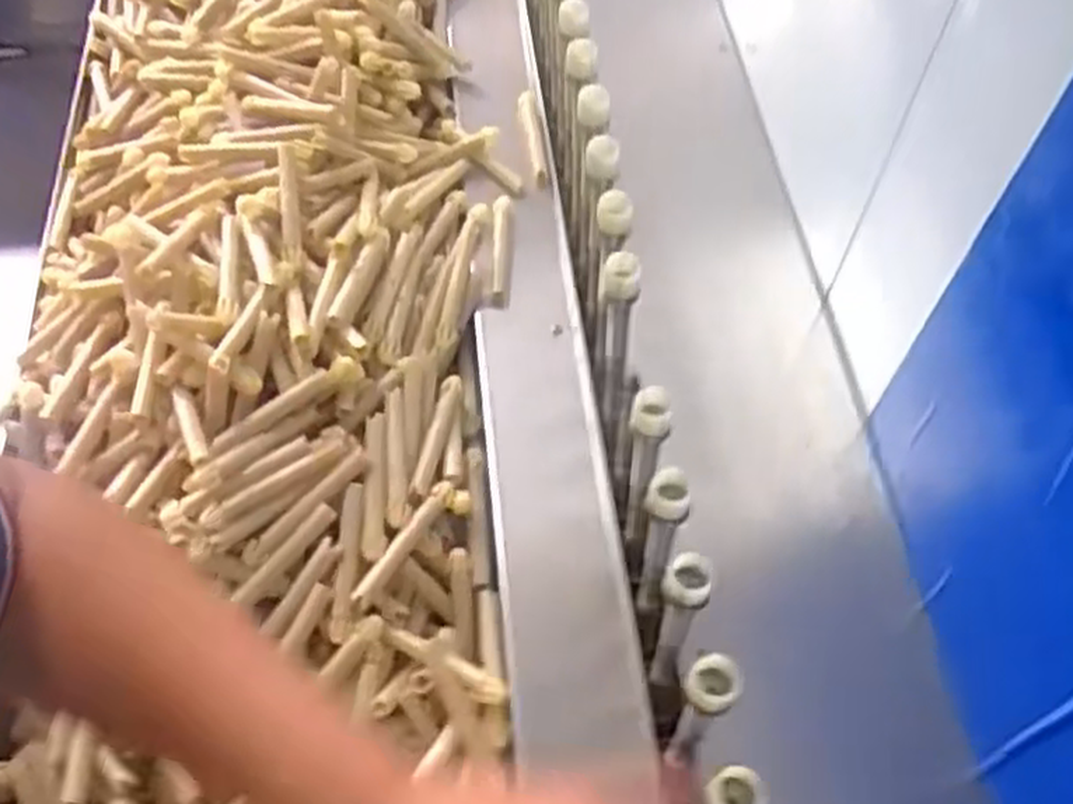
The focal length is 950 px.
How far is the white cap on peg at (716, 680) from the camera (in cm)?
46.5
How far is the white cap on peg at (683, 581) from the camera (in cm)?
49.2
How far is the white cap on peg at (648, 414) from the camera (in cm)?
54.7
